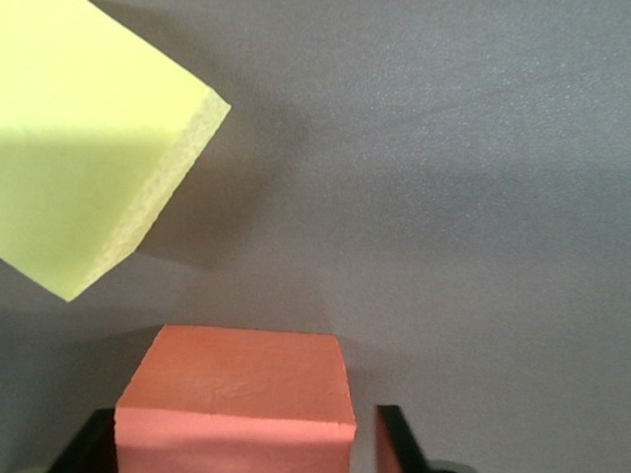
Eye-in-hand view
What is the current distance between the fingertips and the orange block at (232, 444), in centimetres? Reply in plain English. Distance from the claw tips to the orange block at (232, 444) is estimated at 4.3 cm.
